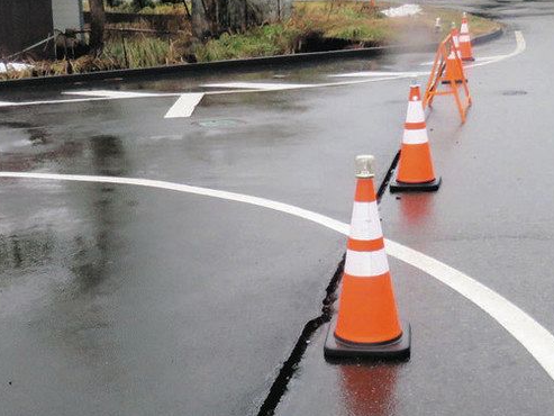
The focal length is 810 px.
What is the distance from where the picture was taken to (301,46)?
18452mm

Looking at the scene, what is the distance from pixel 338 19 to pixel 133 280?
1742cm

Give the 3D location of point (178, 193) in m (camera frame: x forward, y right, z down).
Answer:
(6.96, -0.85, -0.11)

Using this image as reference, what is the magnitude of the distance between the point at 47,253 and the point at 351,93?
7613mm

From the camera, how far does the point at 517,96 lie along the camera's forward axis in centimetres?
1137

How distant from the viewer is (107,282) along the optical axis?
487cm

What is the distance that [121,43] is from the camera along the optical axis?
19598mm

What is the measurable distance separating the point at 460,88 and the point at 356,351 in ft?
29.0

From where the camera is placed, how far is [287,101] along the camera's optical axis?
12.0m

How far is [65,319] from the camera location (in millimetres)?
4324

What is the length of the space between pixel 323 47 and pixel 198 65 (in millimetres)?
3590

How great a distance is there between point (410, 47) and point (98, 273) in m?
13.9

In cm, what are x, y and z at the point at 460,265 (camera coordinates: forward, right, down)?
(494, 111, 36)

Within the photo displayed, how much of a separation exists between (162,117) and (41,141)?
1.87 m

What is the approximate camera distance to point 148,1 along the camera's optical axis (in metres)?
20.3

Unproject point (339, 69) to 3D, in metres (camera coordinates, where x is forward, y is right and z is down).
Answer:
(15.45, 1.16, -2.53)

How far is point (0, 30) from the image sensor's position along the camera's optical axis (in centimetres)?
2236

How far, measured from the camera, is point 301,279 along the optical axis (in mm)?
4792
